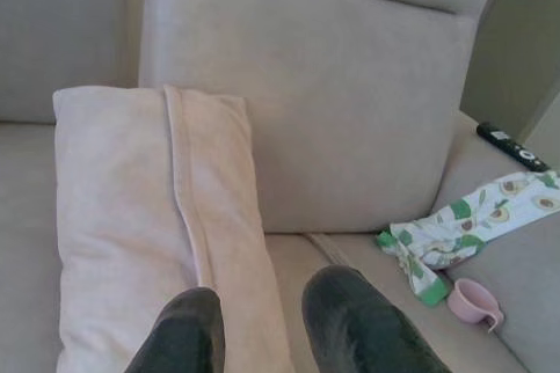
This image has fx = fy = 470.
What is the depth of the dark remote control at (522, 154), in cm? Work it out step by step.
Real size ≈ 16.1 cm
Edges: (479, 125), (546, 171)
Size in the image = √((546 - 479)² + (171 - 125)²) = 81 px
Distance = focal length × real size / size in the image = 470 × 16.1 / 81 = 93.4 cm
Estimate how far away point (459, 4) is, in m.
0.810
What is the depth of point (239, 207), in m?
0.577
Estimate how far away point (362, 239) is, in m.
0.895
